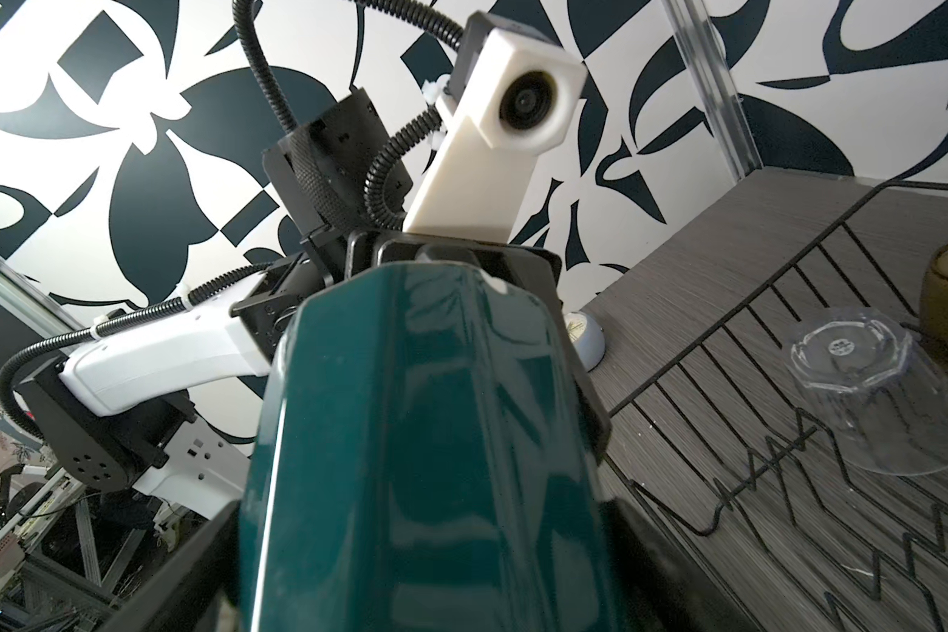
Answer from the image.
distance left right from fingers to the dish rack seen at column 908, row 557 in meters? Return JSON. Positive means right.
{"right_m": 0.325}
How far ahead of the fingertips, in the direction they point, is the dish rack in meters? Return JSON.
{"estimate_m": 0.102}
